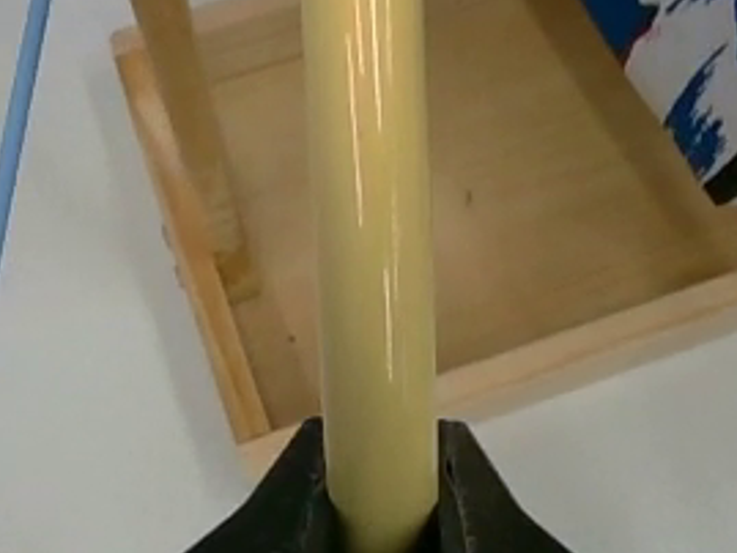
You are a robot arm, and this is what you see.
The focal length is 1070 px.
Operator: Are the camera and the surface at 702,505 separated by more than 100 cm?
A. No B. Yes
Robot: A. No
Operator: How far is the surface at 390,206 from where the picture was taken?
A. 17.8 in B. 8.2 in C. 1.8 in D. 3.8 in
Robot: D. 3.8 in
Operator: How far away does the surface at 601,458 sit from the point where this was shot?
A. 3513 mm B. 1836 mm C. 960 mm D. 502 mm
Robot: D. 502 mm
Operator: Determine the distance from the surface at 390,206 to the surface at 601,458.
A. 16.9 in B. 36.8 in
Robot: A. 16.9 in
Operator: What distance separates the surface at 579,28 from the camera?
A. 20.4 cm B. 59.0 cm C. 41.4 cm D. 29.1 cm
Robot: B. 59.0 cm
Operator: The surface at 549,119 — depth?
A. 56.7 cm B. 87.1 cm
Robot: A. 56.7 cm
